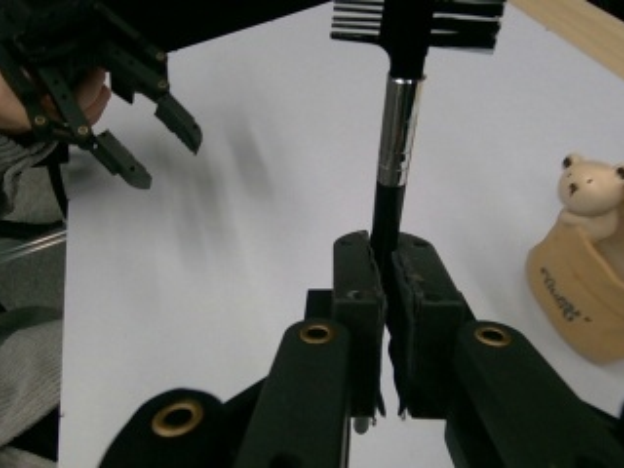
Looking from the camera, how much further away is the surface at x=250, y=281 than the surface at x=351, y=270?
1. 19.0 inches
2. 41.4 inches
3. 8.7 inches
3.
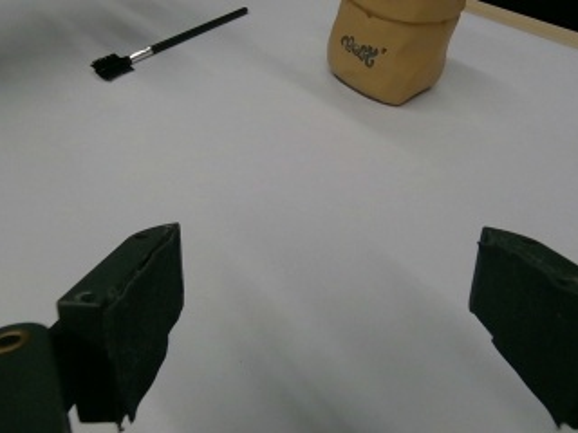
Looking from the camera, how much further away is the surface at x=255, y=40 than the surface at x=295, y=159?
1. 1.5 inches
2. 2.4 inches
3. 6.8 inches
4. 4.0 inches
4.
